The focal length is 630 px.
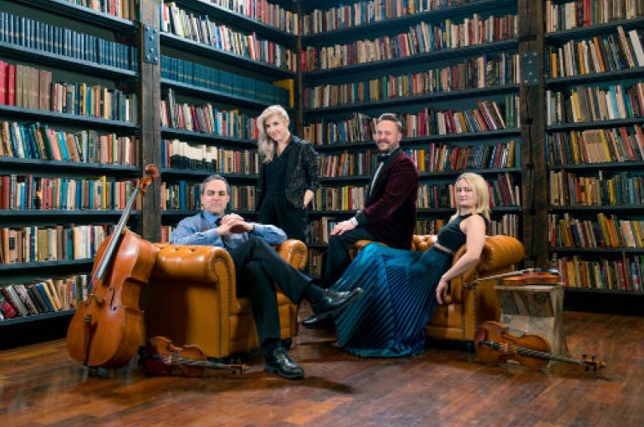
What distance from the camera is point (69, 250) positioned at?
4.06 metres

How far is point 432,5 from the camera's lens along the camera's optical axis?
18.2 feet

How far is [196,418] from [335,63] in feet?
14.6

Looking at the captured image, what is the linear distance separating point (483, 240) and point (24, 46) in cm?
296

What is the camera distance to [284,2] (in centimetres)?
634

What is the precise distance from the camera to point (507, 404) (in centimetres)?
246

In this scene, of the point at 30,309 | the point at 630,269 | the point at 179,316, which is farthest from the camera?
the point at 630,269

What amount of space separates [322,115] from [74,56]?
286cm

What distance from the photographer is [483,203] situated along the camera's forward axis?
11.2 ft

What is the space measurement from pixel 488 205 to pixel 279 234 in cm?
116

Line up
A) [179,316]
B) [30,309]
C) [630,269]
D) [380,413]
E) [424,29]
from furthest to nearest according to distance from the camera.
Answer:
[424,29]
[630,269]
[30,309]
[179,316]
[380,413]

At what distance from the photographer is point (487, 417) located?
90.7 inches

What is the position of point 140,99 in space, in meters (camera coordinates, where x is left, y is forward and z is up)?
(1.32, 4.58, 0.83)

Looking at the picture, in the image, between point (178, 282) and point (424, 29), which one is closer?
point (178, 282)

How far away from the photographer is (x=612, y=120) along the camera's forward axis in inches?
187

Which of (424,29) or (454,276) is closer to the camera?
(454,276)

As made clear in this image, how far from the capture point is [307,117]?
6.46 m

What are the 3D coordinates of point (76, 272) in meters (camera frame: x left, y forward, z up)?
(1.76, 4.51, -0.43)

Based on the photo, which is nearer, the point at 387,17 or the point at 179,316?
the point at 179,316

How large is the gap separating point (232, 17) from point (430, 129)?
201 cm

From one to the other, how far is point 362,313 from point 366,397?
84 cm

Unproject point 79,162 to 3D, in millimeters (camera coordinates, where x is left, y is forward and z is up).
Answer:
(1594, 4129, 335)

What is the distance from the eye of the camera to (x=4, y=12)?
3822 millimetres
